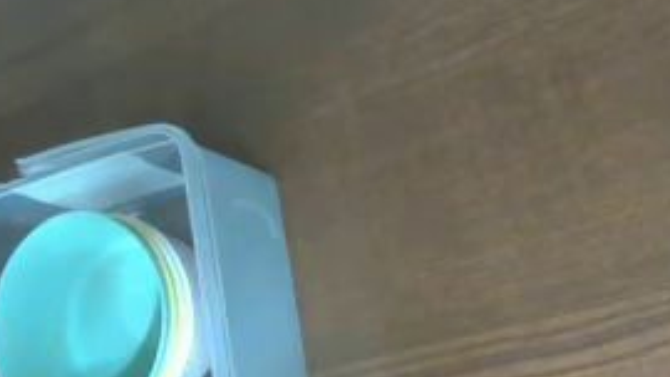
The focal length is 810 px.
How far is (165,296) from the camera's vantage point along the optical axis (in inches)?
16.78

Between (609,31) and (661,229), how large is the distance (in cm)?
10.7

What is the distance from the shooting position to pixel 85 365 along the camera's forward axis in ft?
1.627

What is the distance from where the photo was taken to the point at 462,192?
16.99 inches

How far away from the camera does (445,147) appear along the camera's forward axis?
1.443 feet

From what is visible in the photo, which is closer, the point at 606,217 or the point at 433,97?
the point at 606,217

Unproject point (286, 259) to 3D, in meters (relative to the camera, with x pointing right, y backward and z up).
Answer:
(-0.026, -0.473, -0.040)

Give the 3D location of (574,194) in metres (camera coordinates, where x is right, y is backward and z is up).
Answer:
(0.123, -0.402, -0.003)

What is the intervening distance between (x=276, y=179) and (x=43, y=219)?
0.139 meters

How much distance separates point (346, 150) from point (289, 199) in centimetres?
4.6

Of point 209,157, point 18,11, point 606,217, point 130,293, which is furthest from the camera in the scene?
point 18,11

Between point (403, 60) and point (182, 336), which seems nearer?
point (182, 336)

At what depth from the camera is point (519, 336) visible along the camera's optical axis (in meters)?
0.406

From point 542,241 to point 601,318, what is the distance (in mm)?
49

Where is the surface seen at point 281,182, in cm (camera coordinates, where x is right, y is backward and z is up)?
(-3.0, -48.6, 0.4)

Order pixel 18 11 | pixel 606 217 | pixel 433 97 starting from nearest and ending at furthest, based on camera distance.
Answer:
pixel 606 217 → pixel 433 97 → pixel 18 11

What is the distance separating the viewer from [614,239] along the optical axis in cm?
39.0

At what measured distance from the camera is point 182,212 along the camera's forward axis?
1.633ft

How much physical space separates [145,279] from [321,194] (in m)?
0.116

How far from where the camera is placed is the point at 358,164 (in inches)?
18.26

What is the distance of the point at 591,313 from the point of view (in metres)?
0.391

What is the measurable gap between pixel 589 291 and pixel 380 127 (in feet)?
0.488
